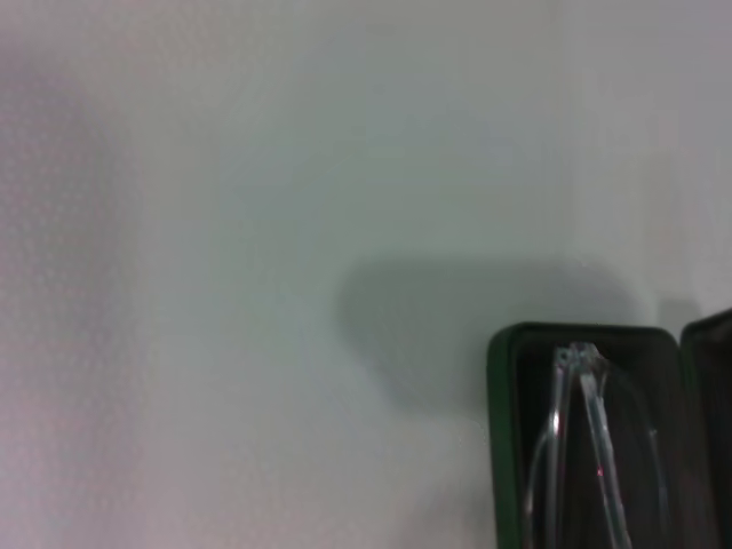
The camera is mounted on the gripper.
pixel <674, 223> farther than pixel <262, 262> by: 5.4 centimetres
pixel <81, 439> depth estimate: 18.5 centimetres
pixel <588, 264> depth estimate: 25.0 centimetres
pixel <535, 388> camera range: 21.9 centimetres
pixel <509, 526> distance from lens: 20.9 centimetres
pixel <318, 508> distance from lens: 20.1 centimetres
